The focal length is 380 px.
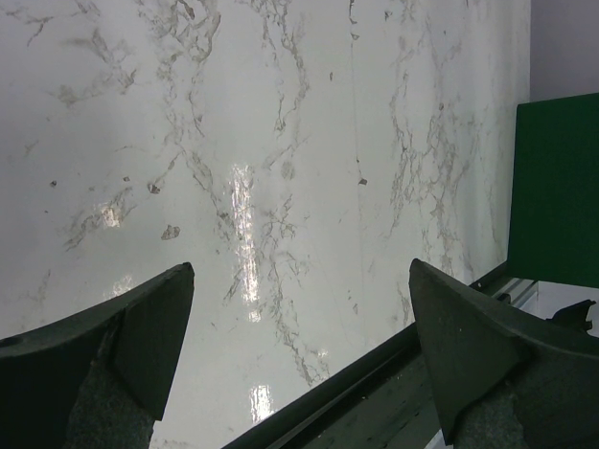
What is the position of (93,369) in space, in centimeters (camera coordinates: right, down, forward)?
(-4.4, 3.1, 8.0)

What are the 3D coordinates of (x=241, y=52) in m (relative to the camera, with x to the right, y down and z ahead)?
(-0.035, -0.105, 0.227)

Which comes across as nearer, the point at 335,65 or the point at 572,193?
the point at 335,65

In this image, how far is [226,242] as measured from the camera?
0.746ft

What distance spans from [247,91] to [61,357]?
195 mm

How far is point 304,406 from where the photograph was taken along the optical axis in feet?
0.942

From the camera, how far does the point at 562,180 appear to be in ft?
1.829

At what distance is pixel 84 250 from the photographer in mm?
173

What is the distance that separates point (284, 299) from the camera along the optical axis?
0.863 feet

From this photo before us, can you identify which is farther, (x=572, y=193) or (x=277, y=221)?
(x=572, y=193)

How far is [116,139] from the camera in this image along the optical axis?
0.180 meters

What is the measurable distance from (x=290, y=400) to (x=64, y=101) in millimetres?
234

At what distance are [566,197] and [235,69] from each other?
21.72 inches

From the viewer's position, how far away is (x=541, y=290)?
2.478ft

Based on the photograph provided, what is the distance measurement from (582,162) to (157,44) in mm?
601

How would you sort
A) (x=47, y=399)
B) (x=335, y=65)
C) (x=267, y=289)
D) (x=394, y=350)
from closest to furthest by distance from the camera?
(x=47, y=399) < (x=267, y=289) < (x=335, y=65) < (x=394, y=350)

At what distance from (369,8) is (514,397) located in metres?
0.325

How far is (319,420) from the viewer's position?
0.997 ft

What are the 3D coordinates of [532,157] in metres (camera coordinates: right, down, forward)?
(0.371, -0.107, 0.587)

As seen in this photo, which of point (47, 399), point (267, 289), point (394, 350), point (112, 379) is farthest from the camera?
point (394, 350)

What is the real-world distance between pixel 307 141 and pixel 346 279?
4.65 inches

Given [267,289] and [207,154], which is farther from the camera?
[267,289]

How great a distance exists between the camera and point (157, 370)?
0.114 m
